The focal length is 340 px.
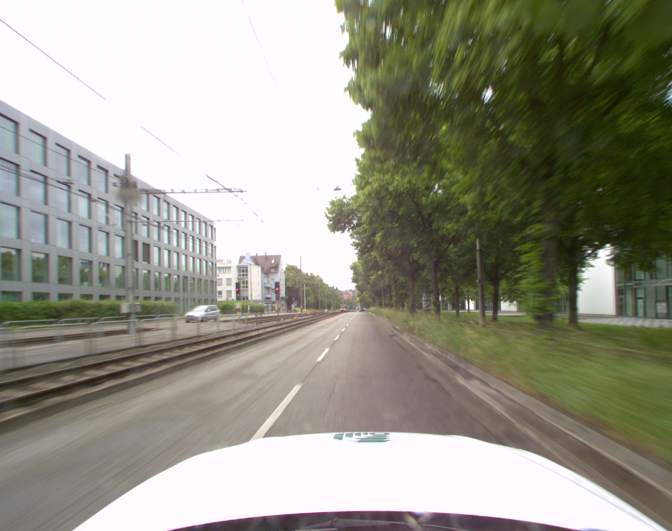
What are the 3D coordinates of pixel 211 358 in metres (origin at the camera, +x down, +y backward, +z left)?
(2.67, -9.95, 3.56)

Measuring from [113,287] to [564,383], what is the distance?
4644 cm

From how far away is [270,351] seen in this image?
11642 mm

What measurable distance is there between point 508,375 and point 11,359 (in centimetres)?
1272

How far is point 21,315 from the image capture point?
81.2 feet

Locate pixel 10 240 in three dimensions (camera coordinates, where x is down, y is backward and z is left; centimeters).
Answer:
(-182, -3014, 2636)

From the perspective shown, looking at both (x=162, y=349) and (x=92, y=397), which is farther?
(x=162, y=349)

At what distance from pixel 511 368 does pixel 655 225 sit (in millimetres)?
13576

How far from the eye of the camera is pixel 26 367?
8420mm

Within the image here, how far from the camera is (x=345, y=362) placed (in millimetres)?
9335

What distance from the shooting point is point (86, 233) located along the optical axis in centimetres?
3878

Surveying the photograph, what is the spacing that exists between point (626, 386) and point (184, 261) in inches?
2418

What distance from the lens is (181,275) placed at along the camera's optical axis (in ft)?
185

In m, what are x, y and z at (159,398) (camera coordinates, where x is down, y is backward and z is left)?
(2.24, -5.84, 2.98)

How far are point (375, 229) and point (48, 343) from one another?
15769mm

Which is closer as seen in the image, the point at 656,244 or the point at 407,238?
the point at 656,244

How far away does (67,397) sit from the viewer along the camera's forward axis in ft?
20.7

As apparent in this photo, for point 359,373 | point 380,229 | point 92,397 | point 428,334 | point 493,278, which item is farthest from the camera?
point 493,278

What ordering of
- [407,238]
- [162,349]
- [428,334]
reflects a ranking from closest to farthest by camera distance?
[428,334], [162,349], [407,238]

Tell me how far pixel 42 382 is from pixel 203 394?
13.8 feet

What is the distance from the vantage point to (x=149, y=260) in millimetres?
48400

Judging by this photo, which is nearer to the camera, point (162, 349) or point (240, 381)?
point (240, 381)

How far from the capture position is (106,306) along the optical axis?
30.3 m
